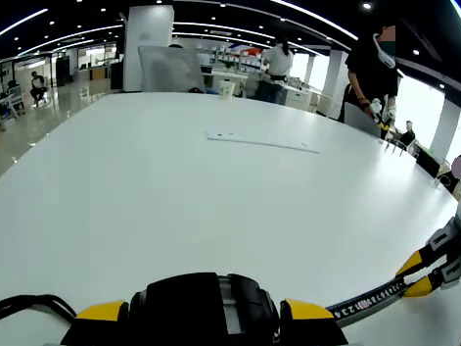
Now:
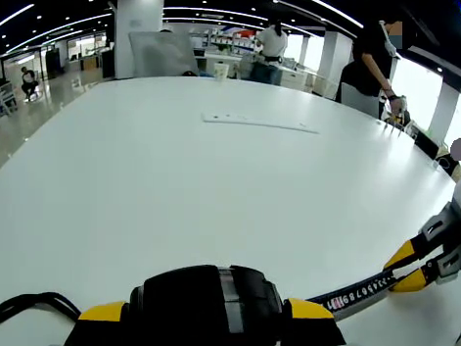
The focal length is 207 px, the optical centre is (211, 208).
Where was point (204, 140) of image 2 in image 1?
[208, 157]
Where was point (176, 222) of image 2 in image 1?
[178, 235]
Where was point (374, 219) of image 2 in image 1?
[372, 237]
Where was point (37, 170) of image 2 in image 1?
[43, 175]
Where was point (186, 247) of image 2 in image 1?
[186, 259]
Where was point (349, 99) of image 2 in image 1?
[352, 119]
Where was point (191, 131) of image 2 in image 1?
[196, 148]
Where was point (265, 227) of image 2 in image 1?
[264, 244]
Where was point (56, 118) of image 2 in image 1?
[62, 126]
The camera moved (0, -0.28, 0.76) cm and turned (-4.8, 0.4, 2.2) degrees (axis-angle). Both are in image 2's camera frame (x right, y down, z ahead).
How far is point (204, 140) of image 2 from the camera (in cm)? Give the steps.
Same point in image 1: (208, 157)
Lens distortion: small
Corrected for the turn = (208, 157) rotated by (4.8, -0.4, -2.2) degrees = (204, 138)
Shift in y = 138 − 140 = -2 px, too small to triangulate
Depth by eye ≈ 36.9 cm
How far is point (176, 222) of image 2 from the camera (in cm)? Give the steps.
Same point in image 1: (178, 235)
Lens distortion: small
Corrected for the turn = (178, 235) rotated by (4.8, -0.4, -2.2) degrees = (177, 219)
Shift in y = 219 − 222 = -3 px, too small to triangulate
Depth by eye ≈ 22.7 cm
